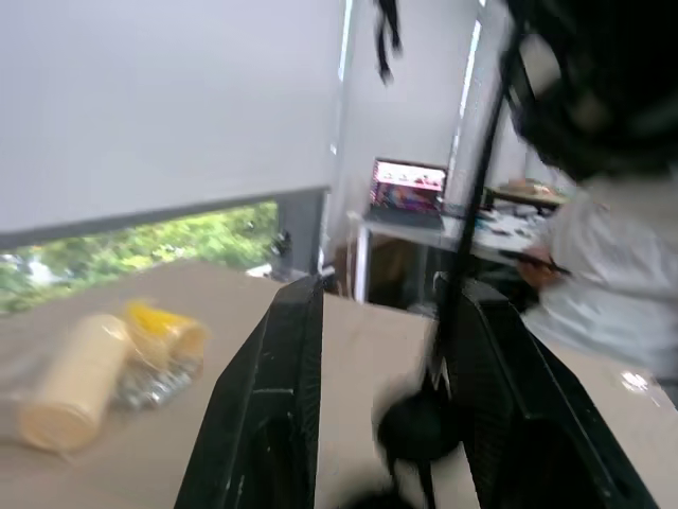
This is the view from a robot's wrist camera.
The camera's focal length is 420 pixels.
[request] Which sits in front relative to the camera, the person at (625, 266) or the spot at pixel (625, 380)?
[reply] spot at pixel (625, 380)
[request] Which sits in front relative to the camera, the spot at pixel (418, 434) or the spot at pixel (129, 390)?
[reply] spot at pixel (418, 434)
[request] Which sits in front relative to the camera, the spot at pixel (638, 284) or the spot at pixel (46, 386)?
[reply] spot at pixel (46, 386)
[request] Which sits in front relative to the camera, the spot at pixel (284, 328) or the spot at pixel (548, 313)?
[reply] spot at pixel (284, 328)
[request] What is the true 3D distance from the person at (625, 266) to the spot at pixel (548, 313)? (in inches) Just the number.
[reply] 7.4
[request] Using depth, how far is the spot at pixel (46, 386) from the spot at pixel (284, 328)? (in inches) Just the number.
[reply] 13.1
[request] How far is the spot at pixel (129, 390) away from the spot at pixel (638, 284)? (in inches) Just the number.
[reply] 38.7
[request] Please give distance of the spot at pixel (625, 380) from the spot at pixel (418, 434). (in inches) Just the number.
[reply] 24.8
